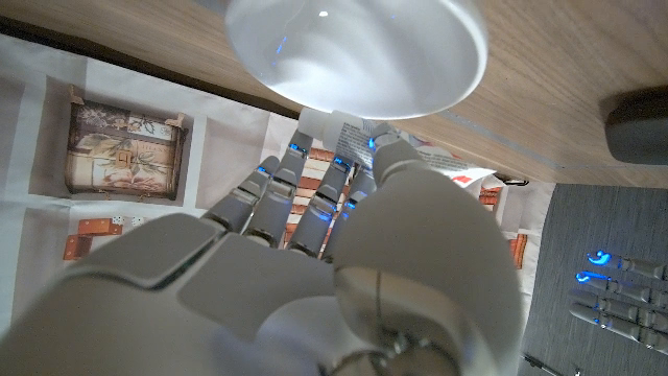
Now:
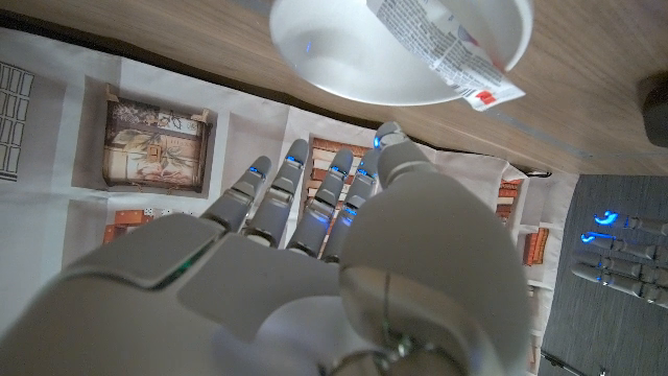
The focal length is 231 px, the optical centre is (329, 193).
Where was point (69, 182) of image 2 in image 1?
[26, 189]
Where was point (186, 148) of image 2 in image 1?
[159, 154]
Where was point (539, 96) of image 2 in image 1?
[511, 111]
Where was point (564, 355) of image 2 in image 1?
[542, 356]
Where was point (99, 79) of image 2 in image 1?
[62, 80]
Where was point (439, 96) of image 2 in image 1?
[409, 112]
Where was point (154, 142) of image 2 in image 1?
[124, 147]
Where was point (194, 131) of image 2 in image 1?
[168, 136]
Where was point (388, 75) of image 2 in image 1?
[359, 89]
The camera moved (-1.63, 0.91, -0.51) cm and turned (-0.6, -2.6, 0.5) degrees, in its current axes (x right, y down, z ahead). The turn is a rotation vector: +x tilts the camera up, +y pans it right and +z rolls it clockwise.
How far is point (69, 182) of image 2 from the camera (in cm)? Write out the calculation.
In image 1: (26, 189)
Lens distortion: small
With the camera's turn undone = (26, 189) rotated by (0.6, 2.6, -0.5) degrees = (53, 189)
Disparity in x = 53 - 69 = -16 px
Pixels from centre = 53 - 329 = -276 px
Depth = (focal length * move right - pixels from centre * move ahead) / disparity = (231 * (-1.63) - (-276) * (-0.51)) / (-16) = (-376.53 - 140.76) / (-16) = -517.29 / (-16) = 32.3 cm
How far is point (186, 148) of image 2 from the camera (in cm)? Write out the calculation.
In image 1: (159, 154)
Lens distortion: small
With the camera's turn undone = (159, 154) rotated by (0.6, 2.6, -0.5) degrees = (174, 154)
Disparity in x = 174 - 186 = -12 px
Pixels from centre = 174 - 329 = -155 px
Depth = (focal length * move right - pixels from centre * move ahead) / disparity = (231 * (-1.63) - (-155) * (-0.51)) / (-12) = (-376.53 - 79.05) / (-12) = -455.58 / (-12) = 38.0 cm
